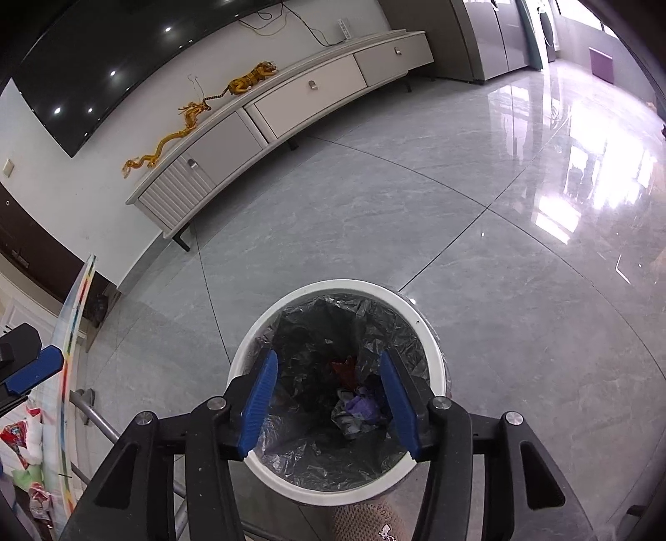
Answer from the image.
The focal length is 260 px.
The camera depth at the point at column 257, row 140 is 37.4 inches.
The Euclidean distance from the point at column 492, row 212 to the point at column 358, row 468 measures 25.4 inches.
Seen from the camera, the point at column 283, row 287 lies at a depth of 27.7 inches.
